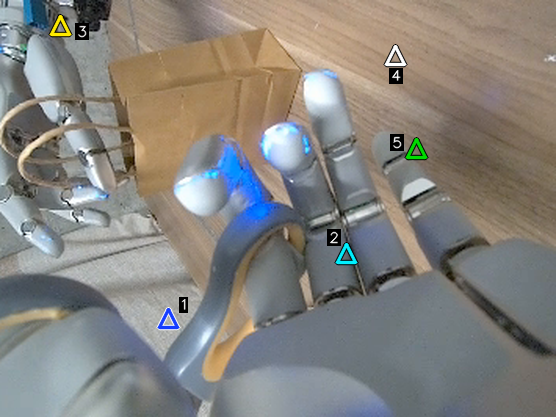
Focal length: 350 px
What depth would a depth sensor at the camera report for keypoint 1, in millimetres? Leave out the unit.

819

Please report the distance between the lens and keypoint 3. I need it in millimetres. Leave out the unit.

774

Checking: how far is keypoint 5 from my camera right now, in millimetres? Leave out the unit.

238

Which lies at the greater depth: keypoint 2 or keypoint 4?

keypoint 4

